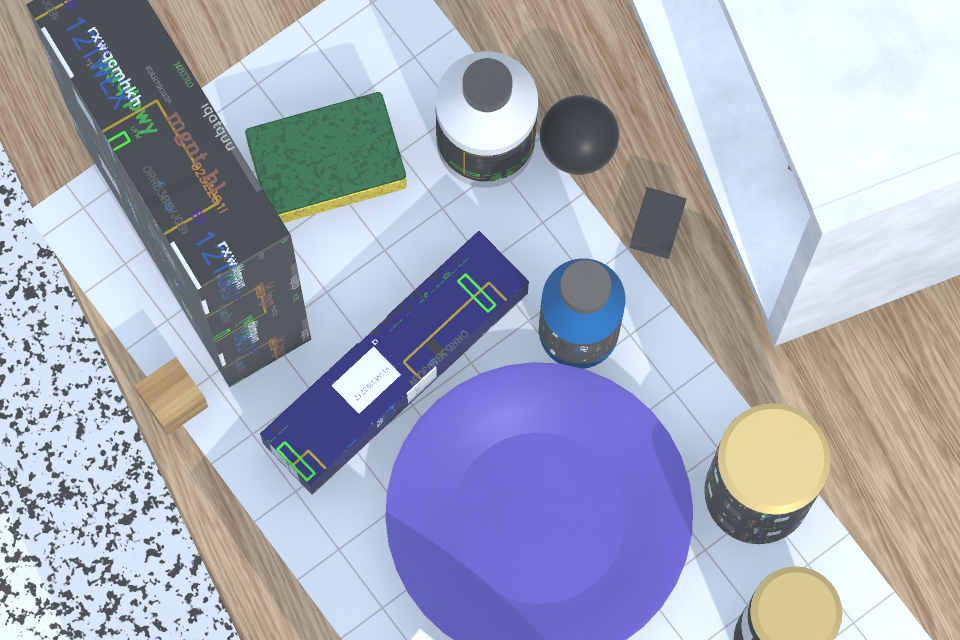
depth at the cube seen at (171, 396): 7.0 feet
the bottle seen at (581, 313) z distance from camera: 6.7 feet
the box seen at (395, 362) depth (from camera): 7.0 feet
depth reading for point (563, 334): 6.8 feet
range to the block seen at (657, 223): 7.1 feet
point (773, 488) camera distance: 6.6 feet
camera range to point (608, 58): 7.2 feet
